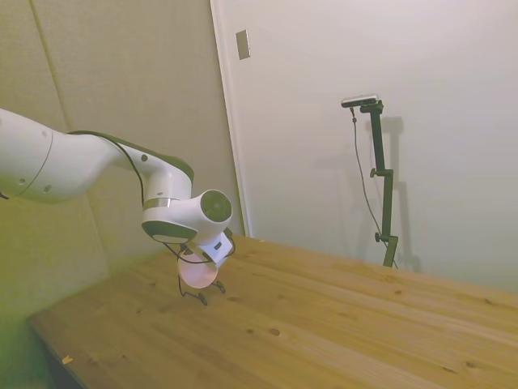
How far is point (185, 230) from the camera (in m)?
0.63
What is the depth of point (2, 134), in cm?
40.0
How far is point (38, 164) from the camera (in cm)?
42.9
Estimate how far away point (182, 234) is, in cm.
63.0
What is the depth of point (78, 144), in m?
0.49
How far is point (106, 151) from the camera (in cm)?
53.4
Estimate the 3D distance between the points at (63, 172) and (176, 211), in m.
0.21
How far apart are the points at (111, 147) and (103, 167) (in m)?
0.04
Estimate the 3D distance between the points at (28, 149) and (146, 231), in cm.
26.1
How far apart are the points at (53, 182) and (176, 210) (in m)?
0.22
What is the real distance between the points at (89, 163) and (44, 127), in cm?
7.4
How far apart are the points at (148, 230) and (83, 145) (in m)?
0.20
